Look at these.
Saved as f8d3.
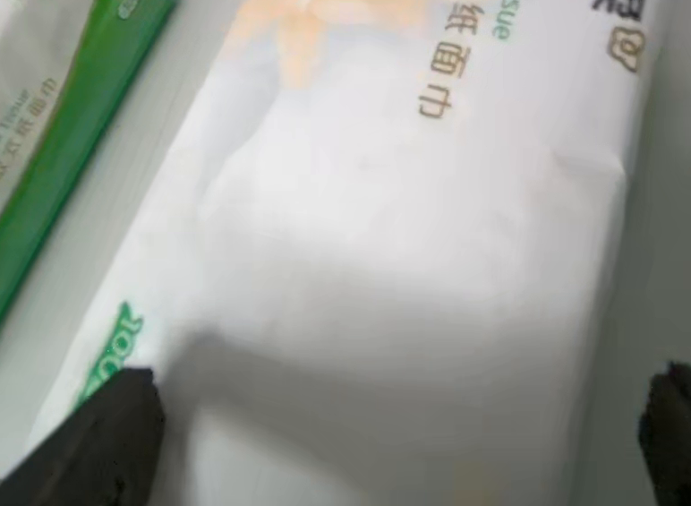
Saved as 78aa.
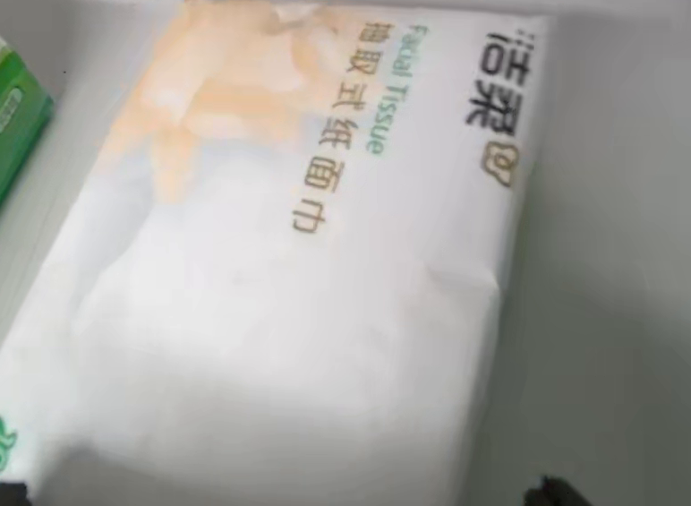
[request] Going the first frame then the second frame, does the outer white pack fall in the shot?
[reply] Yes
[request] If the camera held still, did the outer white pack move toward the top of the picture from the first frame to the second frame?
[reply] No
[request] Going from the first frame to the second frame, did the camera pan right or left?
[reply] Right
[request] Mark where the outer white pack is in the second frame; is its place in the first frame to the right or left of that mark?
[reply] Right
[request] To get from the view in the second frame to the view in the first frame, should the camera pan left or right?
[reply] Left
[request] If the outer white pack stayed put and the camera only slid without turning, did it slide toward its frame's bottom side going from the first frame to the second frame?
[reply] No
